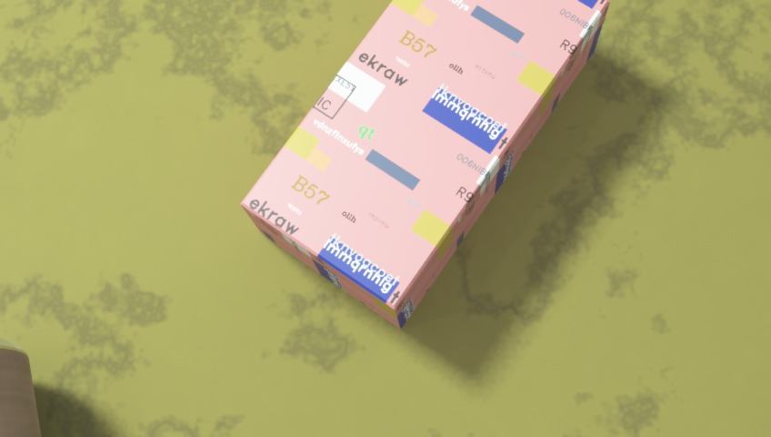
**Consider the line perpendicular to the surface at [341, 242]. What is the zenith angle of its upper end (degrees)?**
0

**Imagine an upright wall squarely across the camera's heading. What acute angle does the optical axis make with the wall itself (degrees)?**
15

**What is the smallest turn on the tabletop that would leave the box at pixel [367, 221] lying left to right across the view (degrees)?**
55

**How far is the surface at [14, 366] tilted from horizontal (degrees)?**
81

